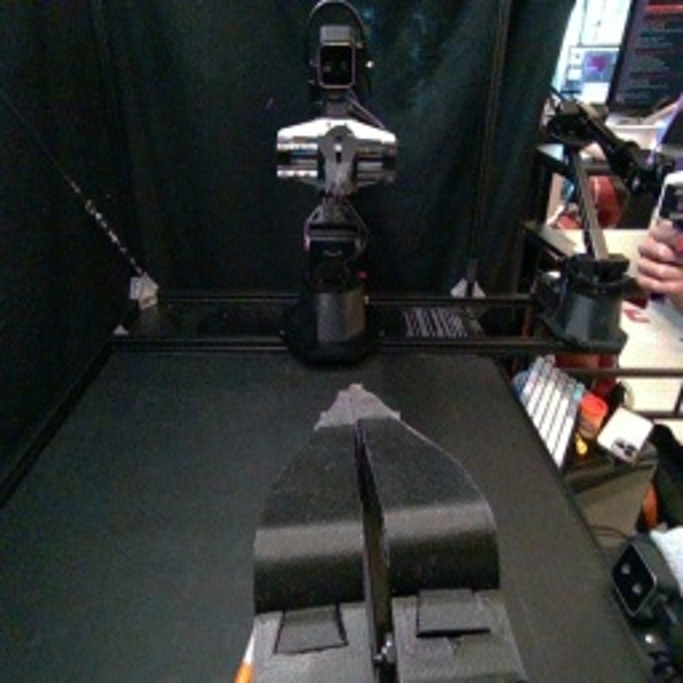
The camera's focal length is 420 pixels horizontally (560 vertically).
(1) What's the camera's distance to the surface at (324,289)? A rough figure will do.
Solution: Approximately 75cm.
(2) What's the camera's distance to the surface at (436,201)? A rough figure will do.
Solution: Approximately 91cm.
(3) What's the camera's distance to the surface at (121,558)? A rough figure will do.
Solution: Approximately 47cm.
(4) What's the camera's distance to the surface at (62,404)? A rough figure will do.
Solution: Approximately 64cm.
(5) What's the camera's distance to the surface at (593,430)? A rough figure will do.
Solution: Approximately 88cm.
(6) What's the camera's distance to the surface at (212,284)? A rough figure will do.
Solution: Approximately 98cm.
